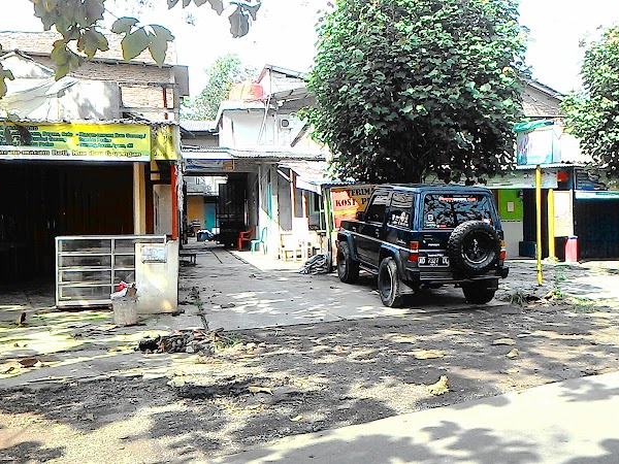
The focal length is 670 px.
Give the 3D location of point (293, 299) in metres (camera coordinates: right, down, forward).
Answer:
(-0.29, 1.23, 12.21)

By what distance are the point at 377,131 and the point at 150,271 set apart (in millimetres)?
5210

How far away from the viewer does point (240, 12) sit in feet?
13.1

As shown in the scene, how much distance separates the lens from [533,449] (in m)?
4.43

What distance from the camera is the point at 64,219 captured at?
54.7 feet

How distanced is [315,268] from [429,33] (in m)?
6.53

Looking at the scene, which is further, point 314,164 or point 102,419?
point 314,164

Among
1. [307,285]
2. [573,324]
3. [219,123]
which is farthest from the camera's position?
[219,123]

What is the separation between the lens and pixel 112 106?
1463cm

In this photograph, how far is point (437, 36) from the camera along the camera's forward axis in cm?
1270

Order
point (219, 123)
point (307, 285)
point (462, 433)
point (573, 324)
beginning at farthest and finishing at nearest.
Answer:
point (219, 123)
point (307, 285)
point (573, 324)
point (462, 433)

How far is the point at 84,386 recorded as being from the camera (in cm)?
662

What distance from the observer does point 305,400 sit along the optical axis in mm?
5878

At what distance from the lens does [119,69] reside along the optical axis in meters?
24.1

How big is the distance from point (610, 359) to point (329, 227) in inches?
371

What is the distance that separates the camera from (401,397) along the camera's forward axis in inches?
231

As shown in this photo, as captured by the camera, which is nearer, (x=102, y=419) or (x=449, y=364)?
(x=102, y=419)

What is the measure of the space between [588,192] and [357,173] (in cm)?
821

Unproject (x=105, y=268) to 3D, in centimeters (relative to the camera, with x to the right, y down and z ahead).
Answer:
(-336, 61, 1131)

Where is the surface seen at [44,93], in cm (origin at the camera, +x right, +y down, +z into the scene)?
(-509, -268, 1323)

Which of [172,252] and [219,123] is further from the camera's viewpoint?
[219,123]

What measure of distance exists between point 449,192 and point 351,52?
153 inches

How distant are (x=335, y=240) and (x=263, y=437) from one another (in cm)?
1114
